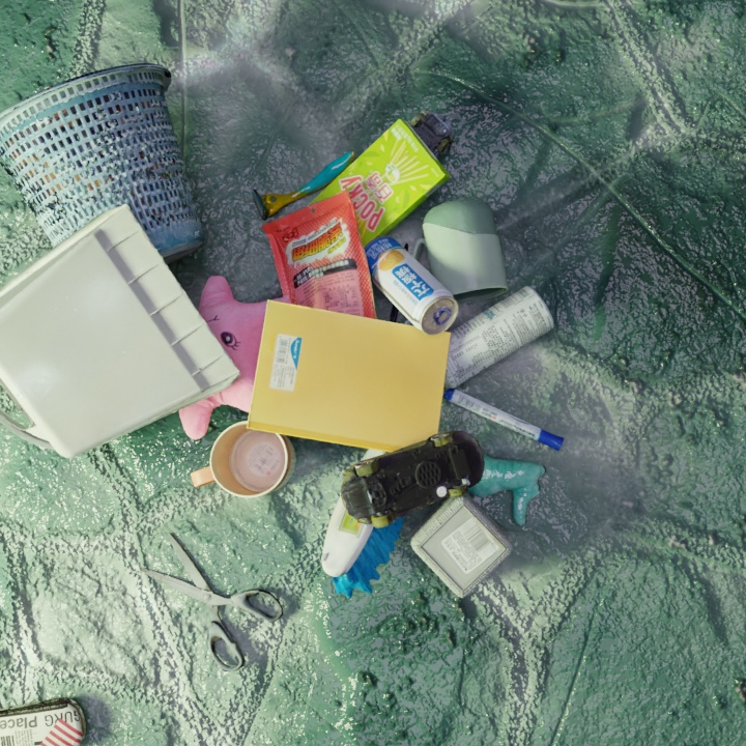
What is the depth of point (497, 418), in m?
1.088
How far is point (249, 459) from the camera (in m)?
1.022
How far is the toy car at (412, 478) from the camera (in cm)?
99.9
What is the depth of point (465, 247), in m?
1.049
